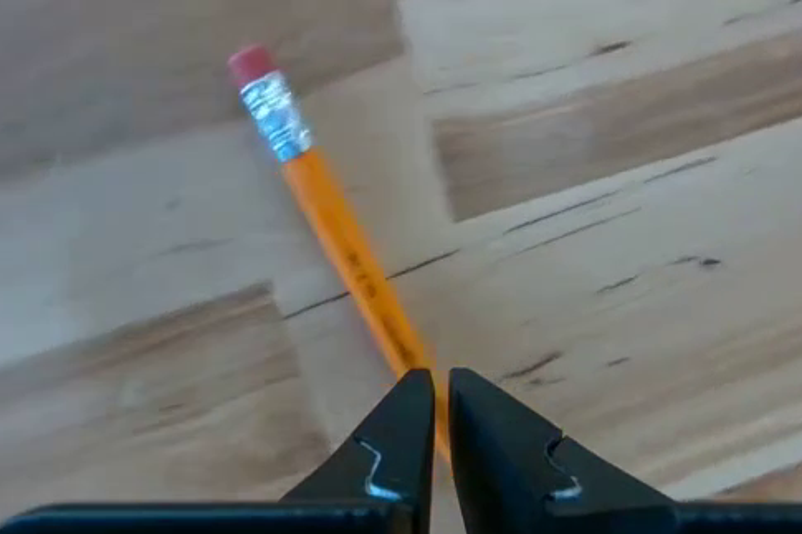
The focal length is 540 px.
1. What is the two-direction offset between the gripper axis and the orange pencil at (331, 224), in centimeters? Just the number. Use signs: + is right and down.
(-2.4, -3.4)
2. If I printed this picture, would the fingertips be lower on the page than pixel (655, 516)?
no
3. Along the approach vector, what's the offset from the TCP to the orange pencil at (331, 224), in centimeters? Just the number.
0.9
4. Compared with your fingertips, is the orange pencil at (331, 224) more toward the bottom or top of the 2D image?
top
